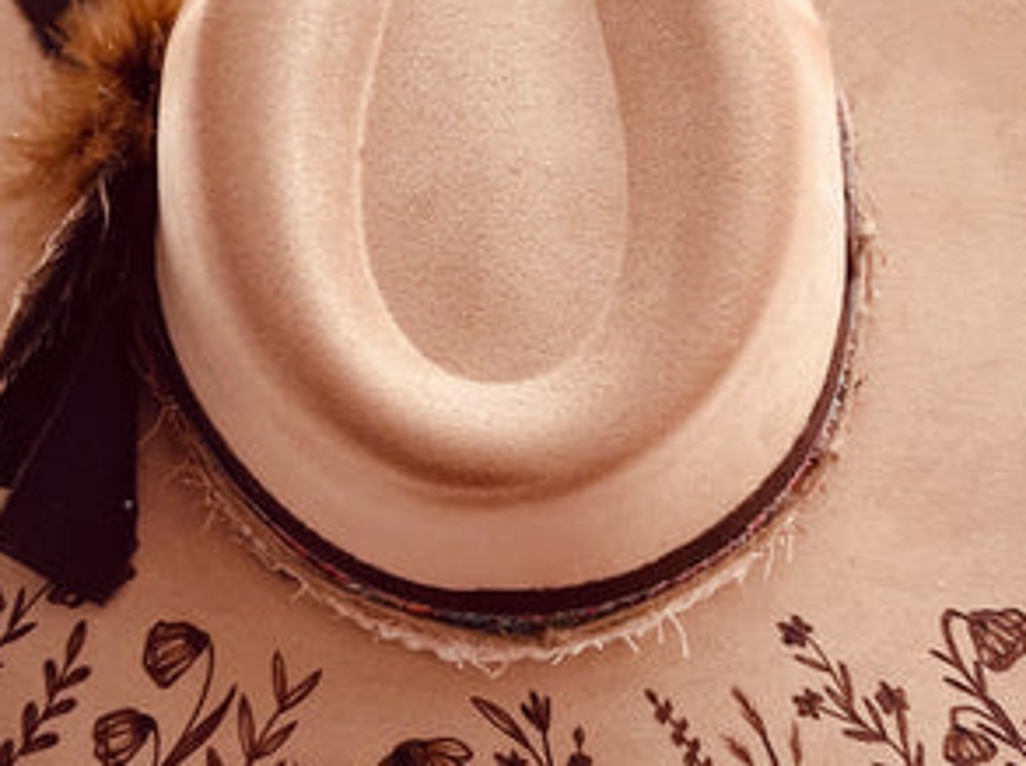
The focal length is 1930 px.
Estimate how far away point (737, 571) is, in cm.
48.9
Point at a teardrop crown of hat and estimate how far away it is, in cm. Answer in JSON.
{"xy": [502, 180], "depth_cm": 44.9}
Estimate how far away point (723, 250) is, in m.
0.434
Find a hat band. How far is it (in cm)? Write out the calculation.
Location: (527, 599)
Edge pixels: (253, 522), (828, 452)
Span in pixels = sqrt((828 - 253)**2 + (522 - 452)**2) = 579 px
True span ~ 14.1 cm
Distance from the camera = focal length * true span / span in pixels = 1930 * 14.1 / 579 = 47.0 cm
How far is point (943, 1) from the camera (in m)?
0.548
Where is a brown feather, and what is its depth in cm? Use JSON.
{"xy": [99, 82], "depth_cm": 49.7}
